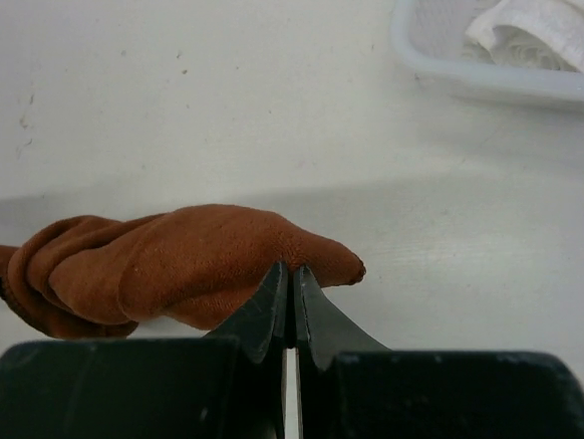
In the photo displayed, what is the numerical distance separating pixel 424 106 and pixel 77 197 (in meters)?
0.420

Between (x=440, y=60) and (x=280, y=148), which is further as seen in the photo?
(x=280, y=148)

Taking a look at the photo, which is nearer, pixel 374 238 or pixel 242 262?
pixel 242 262

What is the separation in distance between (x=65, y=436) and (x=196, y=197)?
0.418 meters

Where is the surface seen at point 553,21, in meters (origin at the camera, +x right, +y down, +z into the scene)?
(0.170, -0.129, 0.255)

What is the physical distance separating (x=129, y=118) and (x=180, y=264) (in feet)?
1.234

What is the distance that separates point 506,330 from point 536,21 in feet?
0.746

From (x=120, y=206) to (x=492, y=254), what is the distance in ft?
1.310

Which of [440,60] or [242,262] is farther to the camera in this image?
[440,60]

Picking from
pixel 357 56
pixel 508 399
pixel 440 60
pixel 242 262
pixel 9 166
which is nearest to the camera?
pixel 508 399

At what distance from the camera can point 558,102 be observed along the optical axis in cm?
33.0

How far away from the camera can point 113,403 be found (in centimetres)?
3.1

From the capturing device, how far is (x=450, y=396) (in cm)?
3.1

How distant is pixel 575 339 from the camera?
29.8cm

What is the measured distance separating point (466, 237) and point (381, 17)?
240 mm

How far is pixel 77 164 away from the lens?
0.505m

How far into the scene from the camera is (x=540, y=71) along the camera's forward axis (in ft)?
0.810

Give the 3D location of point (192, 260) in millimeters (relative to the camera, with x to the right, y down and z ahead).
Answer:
(-45, 19, 178)

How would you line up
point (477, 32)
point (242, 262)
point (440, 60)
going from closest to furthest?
point (242, 262), point (440, 60), point (477, 32)

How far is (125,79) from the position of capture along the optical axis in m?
0.507

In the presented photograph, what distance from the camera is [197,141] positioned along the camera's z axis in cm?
45.1

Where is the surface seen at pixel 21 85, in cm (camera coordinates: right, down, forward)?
(-39.4, -19.4, 57.4)

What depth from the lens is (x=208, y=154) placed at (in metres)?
0.442
